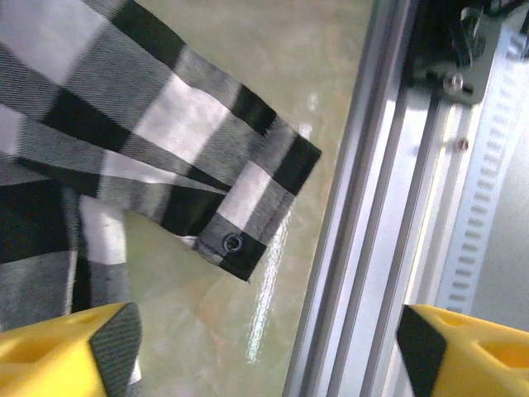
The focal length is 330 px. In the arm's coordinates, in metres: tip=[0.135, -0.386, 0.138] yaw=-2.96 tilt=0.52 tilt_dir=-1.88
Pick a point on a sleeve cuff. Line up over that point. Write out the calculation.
Sleeve cuff: pixel (248, 216)
Where the gripper would land: (221, 235)
Offset right in the picture ≈ 0.017 m
Offset up in the picture ≈ 0.012 m
Picture right, in the arm's axes = (cos(yaw), sin(yaw)) = (cos(-2.96), sin(-2.96)) = (-0.984, -0.181)
Picture up, in the arm's axes = (-sin(yaw), cos(yaw)) = (0.181, -0.984)
Move = offset right · picture right + offset up · picture up = 0.017 · (-0.984, -0.181) + 0.012 · (0.181, -0.984) = (-0.015, -0.015) m
Goal = tip + move = (0.135, -0.386) + (-0.015, -0.015) = (0.120, -0.401) m
Distance to move = √((-0.015)² + (-0.015)²) = 0.021 m
Lined up before moving (within 0.02 m)? 0.021 ≥ 0.02, so no
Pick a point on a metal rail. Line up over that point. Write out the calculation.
Metal rail: pixel (372, 206)
Where the gripper would land: (221, 235)
Offset right in the picture ≈ 0.114 m
Offset up in the picture ≈ 0.017 m
Picture right, in the arm's axes = (cos(yaw), sin(yaw)) = (cos(-2.96), sin(-2.96)) = (-0.984, -0.181)
Picture up, in the arm's axes = (-sin(yaw), cos(yaw)) = (0.181, -0.984)
Move = offset right · picture right + offset up · picture up = 0.114 · (-0.984, -0.181) + 0.017 · (0.181, -0.984) = (-0.109, -0.037) m
Goal = tip + move = (0.135, -0.386) + (-0.109, -0.037) = (0.026, -0.423) m
Distance to move = √((-0.109)² + (-0.037)²) = 0.115 m
Lined up before moving (within 0.02 m)? 0.115 ≥ 0.02, so no
